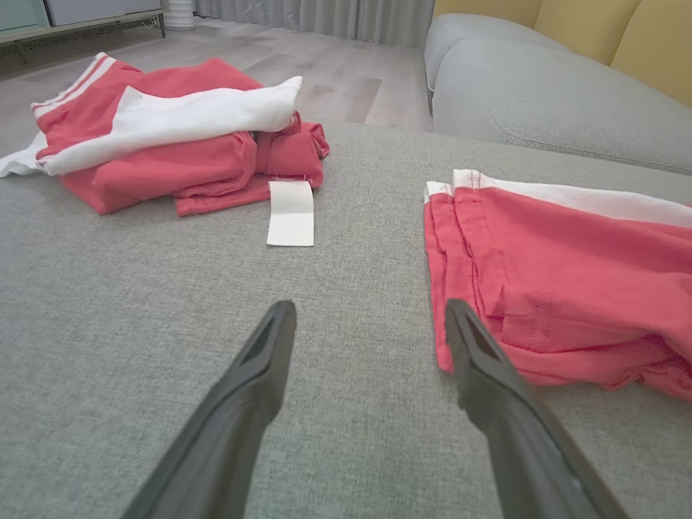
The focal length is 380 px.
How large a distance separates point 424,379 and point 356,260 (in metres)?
0.08

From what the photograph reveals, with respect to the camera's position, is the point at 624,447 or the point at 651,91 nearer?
the point at 624,447

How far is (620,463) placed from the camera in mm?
127

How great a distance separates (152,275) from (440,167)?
222 millimetres

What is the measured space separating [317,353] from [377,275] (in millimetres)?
55

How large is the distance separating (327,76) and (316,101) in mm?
495

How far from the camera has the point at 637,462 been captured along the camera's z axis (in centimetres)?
12.7

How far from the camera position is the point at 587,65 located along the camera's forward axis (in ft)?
3.35

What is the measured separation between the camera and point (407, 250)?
8.29 inches

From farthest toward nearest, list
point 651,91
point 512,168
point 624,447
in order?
1. point 651,91
2. point 512,168
3. point 624,447

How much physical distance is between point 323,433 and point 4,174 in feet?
0.96

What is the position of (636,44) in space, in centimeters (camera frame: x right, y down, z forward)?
(96.3, -72.0, 119.6)

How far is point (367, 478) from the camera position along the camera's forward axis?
0.12 m

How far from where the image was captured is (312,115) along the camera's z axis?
62.50 inches

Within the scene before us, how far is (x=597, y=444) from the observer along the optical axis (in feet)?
0.43

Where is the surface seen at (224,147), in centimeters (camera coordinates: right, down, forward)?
(-7.1, -6.6, 22.9)

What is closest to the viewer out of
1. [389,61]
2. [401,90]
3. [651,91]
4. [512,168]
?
[512,168]

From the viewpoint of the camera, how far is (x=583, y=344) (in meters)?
0.14

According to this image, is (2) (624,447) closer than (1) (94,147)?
Yes

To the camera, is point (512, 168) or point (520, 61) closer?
point (512, 168)

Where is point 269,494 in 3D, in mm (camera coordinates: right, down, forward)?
(-25, 76, 118)

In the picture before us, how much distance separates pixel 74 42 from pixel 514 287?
2898 mm

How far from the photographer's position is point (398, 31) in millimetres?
3237
